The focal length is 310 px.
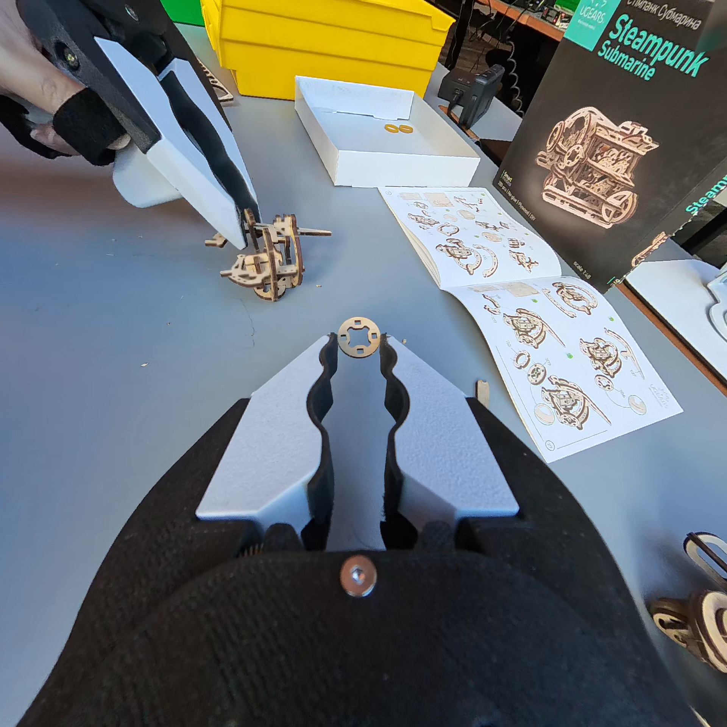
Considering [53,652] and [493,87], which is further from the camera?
[493,87]

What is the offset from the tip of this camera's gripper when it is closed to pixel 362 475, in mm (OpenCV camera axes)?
(1, 72, 9)

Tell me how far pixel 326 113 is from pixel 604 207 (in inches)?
13.99

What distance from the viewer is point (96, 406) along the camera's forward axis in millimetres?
155

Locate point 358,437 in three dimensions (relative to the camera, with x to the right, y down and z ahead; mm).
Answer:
(-3, 42, 172)

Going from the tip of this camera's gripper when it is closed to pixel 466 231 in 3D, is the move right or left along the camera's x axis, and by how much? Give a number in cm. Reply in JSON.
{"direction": "right", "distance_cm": 10.3}

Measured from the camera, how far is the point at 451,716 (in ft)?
0.123

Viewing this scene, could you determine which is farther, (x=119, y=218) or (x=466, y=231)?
(x=466, y=231)

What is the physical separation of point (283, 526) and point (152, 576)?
0.023 meters

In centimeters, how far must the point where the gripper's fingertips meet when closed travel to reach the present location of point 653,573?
19.9

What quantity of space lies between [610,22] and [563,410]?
312mm

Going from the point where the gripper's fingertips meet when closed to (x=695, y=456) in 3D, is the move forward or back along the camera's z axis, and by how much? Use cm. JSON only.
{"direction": "forward", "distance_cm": 5.7}

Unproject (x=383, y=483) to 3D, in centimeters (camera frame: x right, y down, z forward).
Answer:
(1.1, 6.3, 16.1)

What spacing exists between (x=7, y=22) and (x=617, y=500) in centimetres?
39.6

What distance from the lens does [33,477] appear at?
0.134 m

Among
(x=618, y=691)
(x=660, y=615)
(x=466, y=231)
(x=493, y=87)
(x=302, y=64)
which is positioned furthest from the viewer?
(x=493, y=87)

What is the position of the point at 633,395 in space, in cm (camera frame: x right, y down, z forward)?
(20.0, 2.4, 22.6)

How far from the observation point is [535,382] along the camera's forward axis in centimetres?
21.2

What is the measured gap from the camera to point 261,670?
0.134 ft

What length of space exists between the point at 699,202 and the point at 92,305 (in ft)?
1.368

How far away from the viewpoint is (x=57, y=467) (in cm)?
13.8

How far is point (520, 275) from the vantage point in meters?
0.283

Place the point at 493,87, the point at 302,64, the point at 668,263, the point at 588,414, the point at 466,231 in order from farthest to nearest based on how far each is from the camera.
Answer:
1. the point at 493,87
2. the point at 302,64
3. the point at 668,263
4. the point at 466,231
5. the point at 588,414

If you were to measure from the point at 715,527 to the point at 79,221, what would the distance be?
0.464 m

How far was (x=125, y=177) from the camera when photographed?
0.177 meters

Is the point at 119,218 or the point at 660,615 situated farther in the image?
the point at 119,218

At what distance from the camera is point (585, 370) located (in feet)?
0.744
